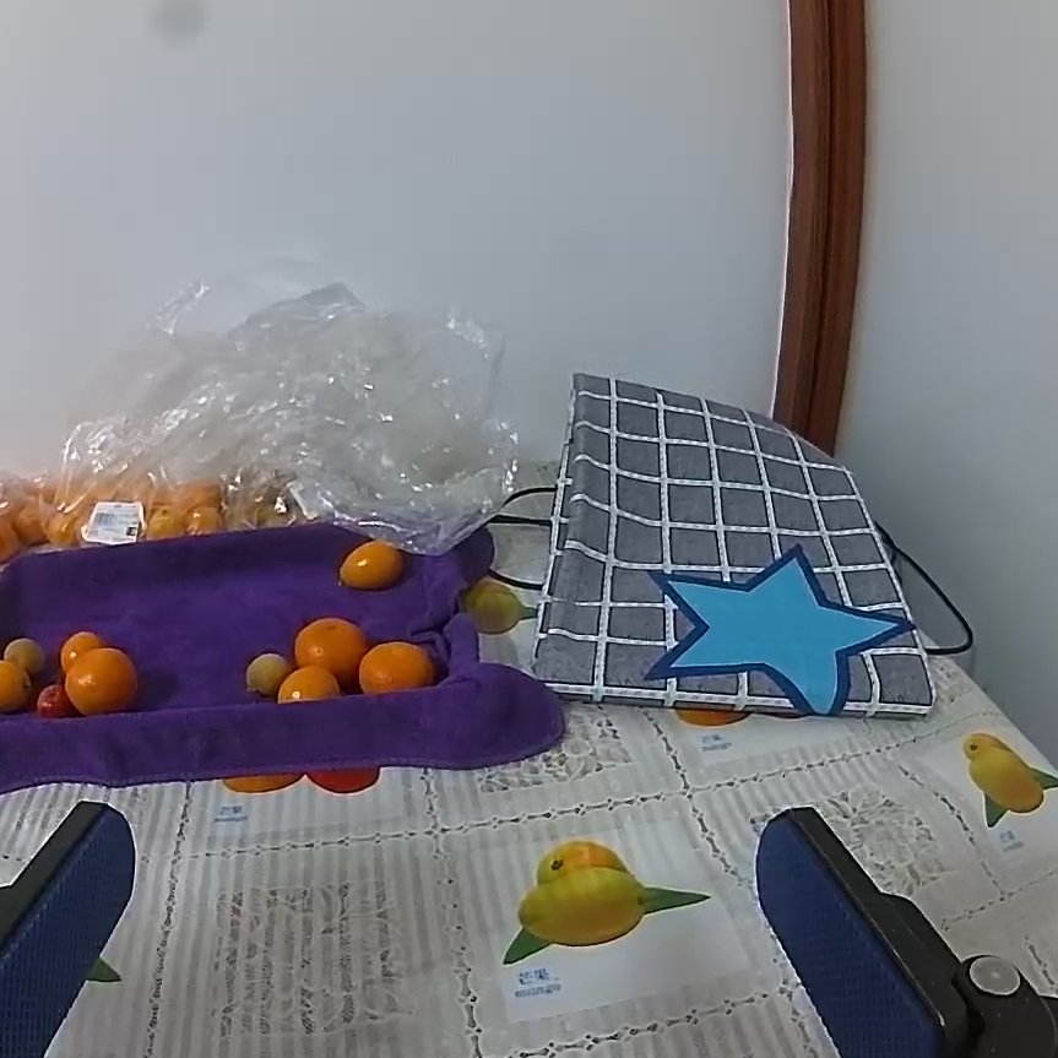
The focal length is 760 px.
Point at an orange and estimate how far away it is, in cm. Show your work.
Position in the image: (394, 667)
Edge pixels: (358, 670), (432, 662)
Apparent size = sqrt((432 - 358)^2 + (670 - 662)^2) = 74 px
Actual size ≈ 4.0 cm
Distance = focal length * actual size / apparent size = 760 * 4.0 / 74 = 41.1 cm
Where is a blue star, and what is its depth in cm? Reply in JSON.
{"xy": [775, 622], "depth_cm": 42.9}
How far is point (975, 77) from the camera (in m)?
0.356
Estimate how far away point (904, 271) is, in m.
0.519
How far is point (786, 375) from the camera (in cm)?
68.8
